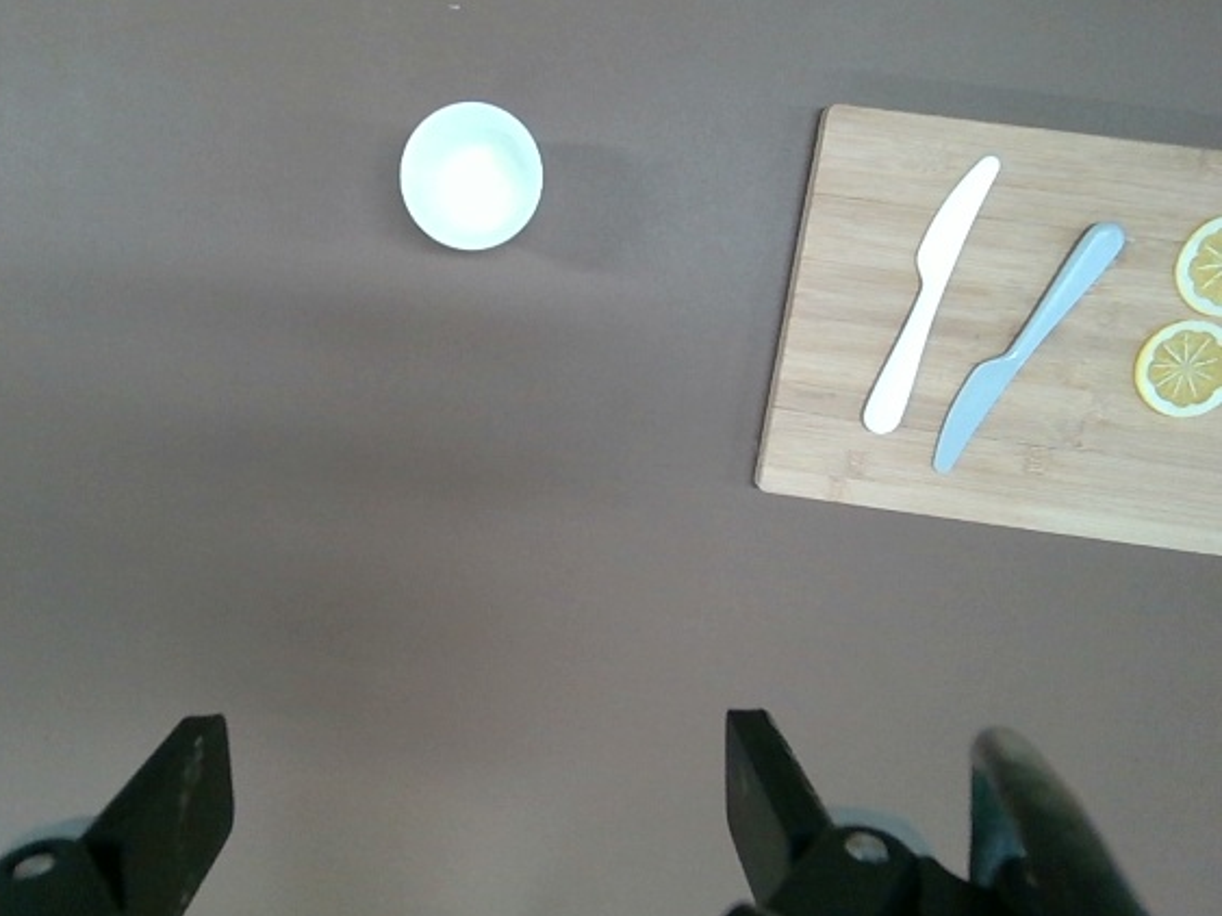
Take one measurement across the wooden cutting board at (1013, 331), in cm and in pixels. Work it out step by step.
True size ~ 23.7 cm
Opposite edges: (988, 521), (1040, 132)
Apparent size = sqrt((1040 - 988)**2 + (521 - 132)**2) = 392 px
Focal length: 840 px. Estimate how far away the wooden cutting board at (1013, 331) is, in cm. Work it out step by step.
Distance from the camera = focal length * true size / apparent size = 840 * 23.7 / 392 = 50.8 cm
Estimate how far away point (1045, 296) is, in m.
0.500
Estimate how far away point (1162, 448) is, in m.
0.515
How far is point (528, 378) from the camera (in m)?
0.547
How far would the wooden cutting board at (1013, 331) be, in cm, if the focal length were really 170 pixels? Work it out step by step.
Distance from the camera = focal length * true size / apparent size = 170 * 23.7 / 392 = 10.3 cm
